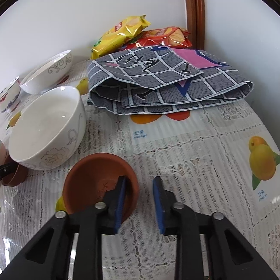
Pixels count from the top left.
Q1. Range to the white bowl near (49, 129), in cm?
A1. Approximately 17.5 centimetres

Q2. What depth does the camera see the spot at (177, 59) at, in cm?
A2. Approximately 20.5 centimetres

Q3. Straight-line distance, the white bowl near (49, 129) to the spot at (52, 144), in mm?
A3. Approximately 98 millimetres

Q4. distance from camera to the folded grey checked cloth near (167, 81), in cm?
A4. Approximately 17.5 centimetres

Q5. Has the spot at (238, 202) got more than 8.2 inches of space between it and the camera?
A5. No

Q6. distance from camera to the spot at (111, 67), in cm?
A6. Approximately 19.3 centimetres

